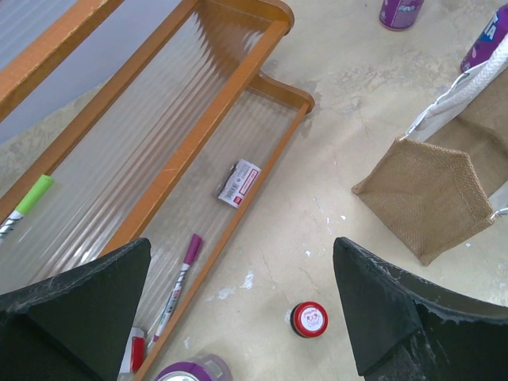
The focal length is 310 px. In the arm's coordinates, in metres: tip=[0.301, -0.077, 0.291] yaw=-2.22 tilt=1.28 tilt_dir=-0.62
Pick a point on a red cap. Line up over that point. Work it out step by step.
Red cap: at (309, 317)
Spot straight below the gripper: (270, 304)
Error right in the picture ≈ 0.044 m
Error up in the picture ≈ -0.020 m
Picture right, in the arm's axes = (cos(yaw), sin(yaw)) = (cos(-2.22), sin(-2.22)) = (-0.605, -0.797)
Picture up, in the arm's axes = (-sin(yaw), cos(yaw)) = (0.797, -0.605)
Move = error right × picture right + error up × picture up = 0.044 × (-0.605, -0.797) + (-0.020) × (0.797, -0.605) = (-0.043, -0.023) m
Target = tip + move = (0.301, -0.077) + (-0.043, -0.023) = (0.258, -0.100) m
Length of the move = √((-0.043)² + (-0.023)²) = 0.049 m
Already lined up (within 0.02 m)? 0.049 ≥ 0.02, so no
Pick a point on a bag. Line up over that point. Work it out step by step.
Bag: at (436, 188)
Spot straight below the gripper: (270, 304)
Error right in the picture ≈ 0.190 m
Error up in the picture ≈ 0.108 m
Picture right, in the arm's axes = (cos(yaw), sin(yaw)) = (cos(-2.22), sin(-2.22)) = (-0.605, -0.797)
Picture up, in the arm's axes = (-sin(yaw), cos(yaw)) = (0.797, -0.605)
Move = error right × picture right + error up × picture up = 0.190 × (-0.605, -0.797) + 0.108 × (0.797, -0.605) = (-0.029, -0.217) m
Target = tip + move = (0.301, -0.077) + (-0.029, -0.217) = (0.272, -0.294) m
Length of the move = √((-0.029)² + (-0.217)²) = 0.219 m
Already lined up (within 0.02 m)? 0.219 ≥ 0.02, so no
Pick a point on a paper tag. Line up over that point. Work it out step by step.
Paper tag: at (246, 172)
Spot straight below the gripper: (270, 304)
Error right in the picture ≈ -0.029 m
Error up in the picture ≈ 0.177 m
Picture right, in the arm's axes = (cos(yaw), sin(yaw)) = (cos(-2.22), sin(-2.22)) = (-0.605, -0.797)
Picture up, in the arm's axes = (-sin(yaw), cos(yaw)) = (0.797, -0.605)
Move = error right × picture right + error up × picture up = -0.029 × (-0.605, -0.797) + 0.177 × (0.797, -0.605) = (0.159, -0.084) m
Target = tip + move = (0.301, -0.077) + (0.159, -0.084) = (0.460, -0.161) m
Length of the move = √(0.159² + (-0.084)²) = 0.180 m
Already lined up (within 0.02 m)? 0.180 ≥ 0.02, so no
